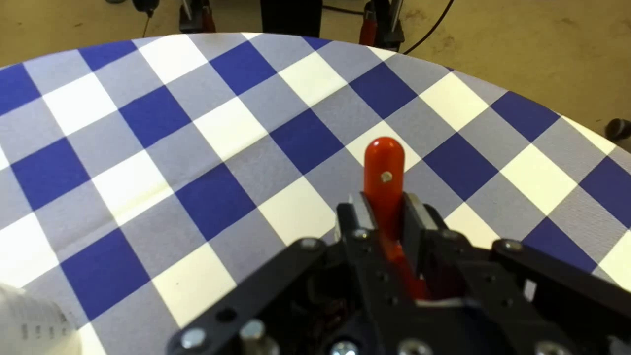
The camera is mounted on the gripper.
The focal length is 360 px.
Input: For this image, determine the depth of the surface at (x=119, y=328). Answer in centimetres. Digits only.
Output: 22.2
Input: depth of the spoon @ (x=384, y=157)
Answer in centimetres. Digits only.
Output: 16.0
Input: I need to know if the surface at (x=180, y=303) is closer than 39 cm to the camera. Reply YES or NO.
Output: YES
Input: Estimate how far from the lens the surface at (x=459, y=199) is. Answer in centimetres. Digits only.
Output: 26.9
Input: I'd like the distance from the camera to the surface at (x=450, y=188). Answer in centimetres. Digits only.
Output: 27.3
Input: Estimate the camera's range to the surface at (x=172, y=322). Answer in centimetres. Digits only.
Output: 22.5
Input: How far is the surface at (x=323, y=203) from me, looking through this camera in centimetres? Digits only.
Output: 26.2
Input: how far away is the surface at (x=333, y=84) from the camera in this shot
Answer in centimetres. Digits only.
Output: 30.4
